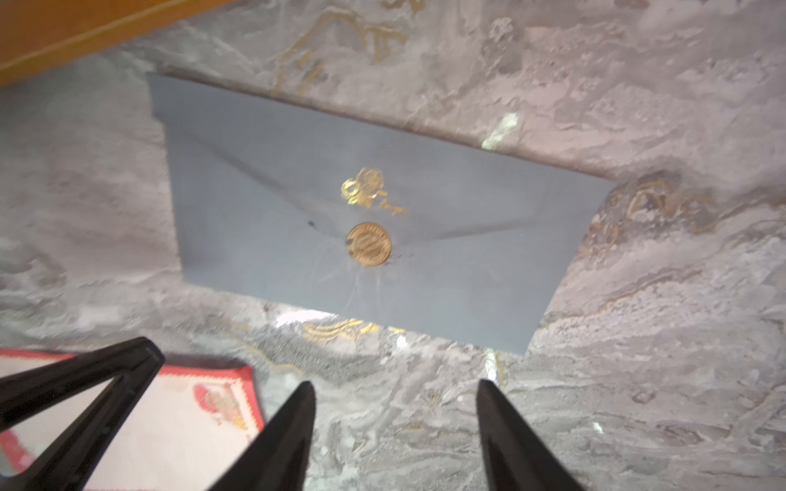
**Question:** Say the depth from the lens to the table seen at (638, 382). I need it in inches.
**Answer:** 7.3 inches

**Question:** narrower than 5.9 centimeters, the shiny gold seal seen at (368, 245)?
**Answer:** Yes

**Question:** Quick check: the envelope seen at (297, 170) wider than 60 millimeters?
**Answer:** Yes

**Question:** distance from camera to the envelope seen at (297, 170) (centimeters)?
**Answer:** 14.0 centimeters

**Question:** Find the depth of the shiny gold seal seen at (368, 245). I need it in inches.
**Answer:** 6.1 inches

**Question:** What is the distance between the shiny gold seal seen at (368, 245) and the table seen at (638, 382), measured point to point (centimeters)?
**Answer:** 20.1 centimeters

